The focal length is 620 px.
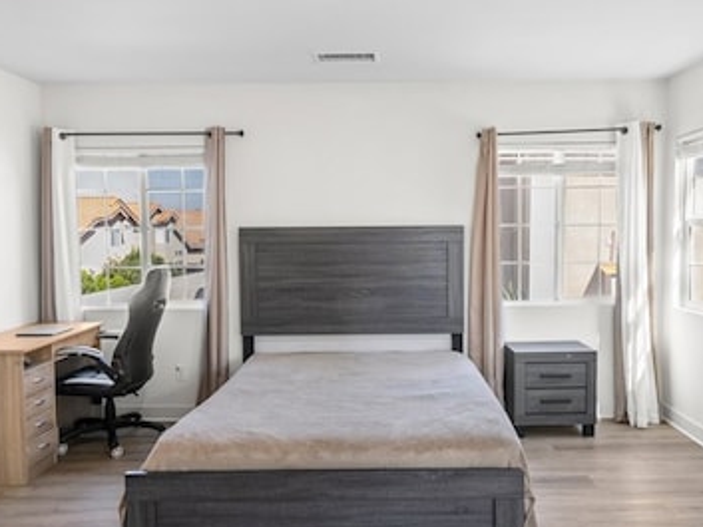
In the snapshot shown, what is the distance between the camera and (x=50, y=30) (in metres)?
3.41

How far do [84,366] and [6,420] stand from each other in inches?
37.2

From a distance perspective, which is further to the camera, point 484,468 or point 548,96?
point 548,96

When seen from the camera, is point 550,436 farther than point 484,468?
Yes

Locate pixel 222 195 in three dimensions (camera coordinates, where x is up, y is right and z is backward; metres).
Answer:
(0.48, -0.91, -4.45)

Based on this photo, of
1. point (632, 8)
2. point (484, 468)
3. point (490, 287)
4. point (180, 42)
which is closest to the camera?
point (484, 468)

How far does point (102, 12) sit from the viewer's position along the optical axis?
10.3 feet

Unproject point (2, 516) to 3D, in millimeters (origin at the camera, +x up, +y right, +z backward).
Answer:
(-1259, -1722, -3146)

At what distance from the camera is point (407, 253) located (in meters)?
4.42

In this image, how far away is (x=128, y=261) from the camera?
188 inches

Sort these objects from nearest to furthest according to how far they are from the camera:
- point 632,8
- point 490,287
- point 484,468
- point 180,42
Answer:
point 484,468 < point 632,8 < point 180,42 < point 490,287

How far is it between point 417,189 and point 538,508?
2.34m

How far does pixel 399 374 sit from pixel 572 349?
1.37 meters

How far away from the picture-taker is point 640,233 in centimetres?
426

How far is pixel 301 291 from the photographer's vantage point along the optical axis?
14.6ft

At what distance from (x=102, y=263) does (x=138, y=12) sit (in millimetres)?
2231

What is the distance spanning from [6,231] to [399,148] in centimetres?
274

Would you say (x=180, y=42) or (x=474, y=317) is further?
(x=474, y=317)

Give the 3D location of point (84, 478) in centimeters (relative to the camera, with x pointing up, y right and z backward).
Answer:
(-125, -153, -364)

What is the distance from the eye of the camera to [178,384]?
4.63m

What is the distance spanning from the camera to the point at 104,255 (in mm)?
4783

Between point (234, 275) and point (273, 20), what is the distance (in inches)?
76.1

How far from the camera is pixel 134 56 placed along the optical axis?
12.7ft
